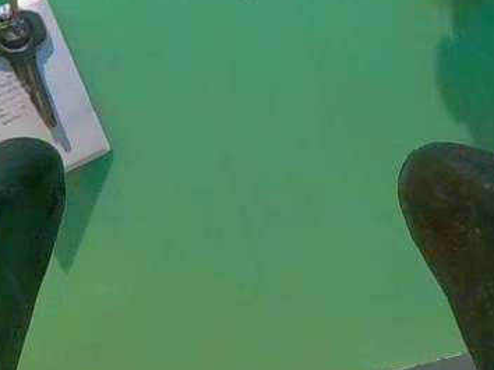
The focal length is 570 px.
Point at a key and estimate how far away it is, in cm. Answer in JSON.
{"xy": [13, 39], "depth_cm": 23.6}
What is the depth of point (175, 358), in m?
0.33
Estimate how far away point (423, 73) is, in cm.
26.5
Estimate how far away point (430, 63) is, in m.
0.26
